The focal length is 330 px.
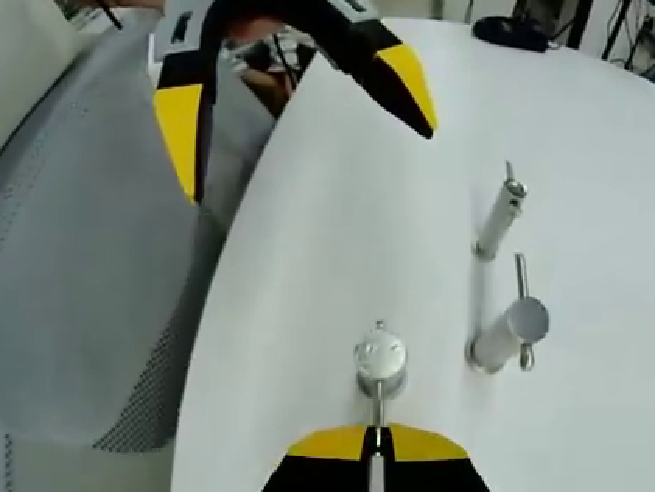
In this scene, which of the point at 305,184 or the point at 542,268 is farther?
the point at 305,184

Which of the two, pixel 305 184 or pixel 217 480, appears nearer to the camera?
pixel 217 480

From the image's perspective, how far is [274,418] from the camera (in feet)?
0.54

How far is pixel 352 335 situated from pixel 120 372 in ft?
0.66

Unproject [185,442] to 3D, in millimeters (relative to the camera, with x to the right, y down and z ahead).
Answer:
(-91, 116, 162)

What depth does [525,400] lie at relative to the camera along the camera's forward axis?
145 millimetres

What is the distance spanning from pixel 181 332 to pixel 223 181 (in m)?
0.14

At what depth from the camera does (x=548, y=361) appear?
15.3cm

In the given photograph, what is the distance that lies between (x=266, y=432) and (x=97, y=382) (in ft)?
0.53

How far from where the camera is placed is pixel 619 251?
0.18 meters

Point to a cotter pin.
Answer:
[378,407]

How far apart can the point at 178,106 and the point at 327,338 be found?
143mm

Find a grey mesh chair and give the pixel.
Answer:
(27, 371)

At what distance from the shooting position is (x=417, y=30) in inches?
14.93

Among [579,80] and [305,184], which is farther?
[579,80]

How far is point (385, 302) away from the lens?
0.622 feet

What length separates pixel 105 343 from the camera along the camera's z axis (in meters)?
0.21

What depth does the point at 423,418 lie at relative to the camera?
15.2 centimetres

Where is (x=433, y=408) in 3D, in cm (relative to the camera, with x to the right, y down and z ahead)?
(5.5, 8.6, 15.4)
